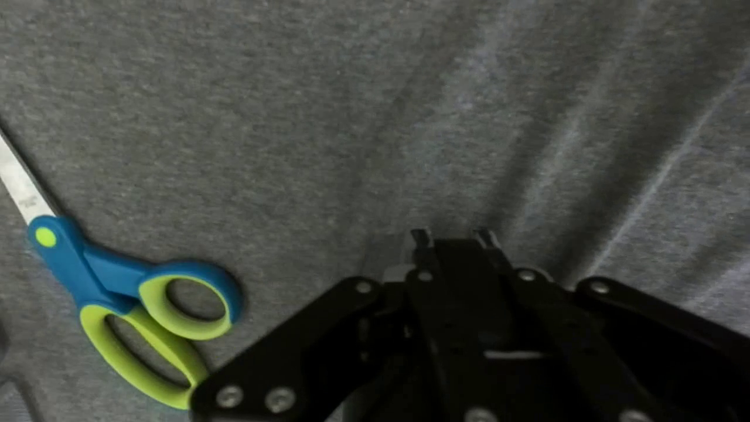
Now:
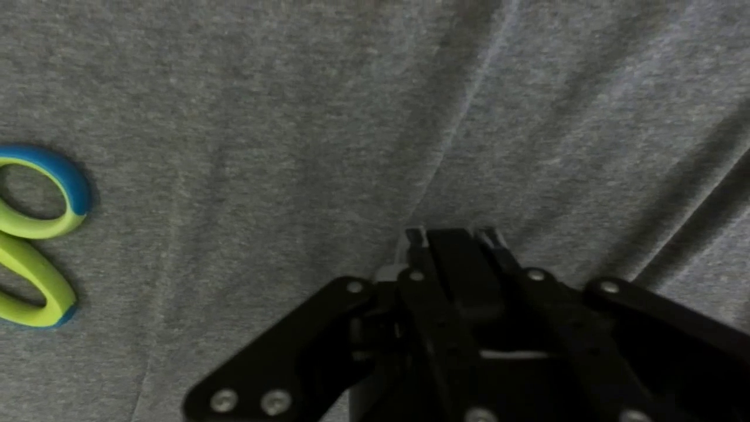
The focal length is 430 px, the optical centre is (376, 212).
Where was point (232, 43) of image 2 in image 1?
[387, 197]
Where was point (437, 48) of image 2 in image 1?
[571, 215]
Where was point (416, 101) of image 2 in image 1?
[544, 256]
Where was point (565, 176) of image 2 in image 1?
hidden
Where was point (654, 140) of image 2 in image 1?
out of view
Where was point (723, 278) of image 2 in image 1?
out of view
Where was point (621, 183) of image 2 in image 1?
hidden
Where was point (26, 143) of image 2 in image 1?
[198, 259]
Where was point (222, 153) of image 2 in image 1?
hidden
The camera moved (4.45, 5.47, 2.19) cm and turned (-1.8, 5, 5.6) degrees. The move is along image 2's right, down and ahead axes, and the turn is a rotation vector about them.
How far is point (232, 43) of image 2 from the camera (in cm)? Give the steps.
Same point in image 1: (387, 197)
Lens distortion: small
Without the rotation = (387, 197) rotated by (1.8, -5, -5.6) degrees = (347, 184)
Parallax in y = 184 − 43 = 141 px
Pixels from centre = 184 − 212 = -28 px
Depth = (focal length × move down − pixels from centre × move ahead) ÷ parallax = (430 × 5.47 − (-28) × 2.19) ÷ 141 = (2352.1 − (-61.32)) ÷ 141 = 2413.42 ÷ 141 = 17.1 cm
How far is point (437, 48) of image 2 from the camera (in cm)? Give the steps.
Same point in image 1: (571, 215)
Lens distortion: small
Without the rotation = (571, 215) rotated by (1.8, -5, -5.6) degrees = (526, 185)
Parallax in y = 185 − 48 = 137 px
Pixels from centre = 185 − 212 = -27 px
Depth = (focal length × move down − pixels from centre × move ahead) ÷ parallax = (430 × 5.47 − (-27) × 2.19) ÷ 137 = (2352.1 − (-59.13)) ÷ 137 = 2411.23 ÷ 137 = 17.6 cm
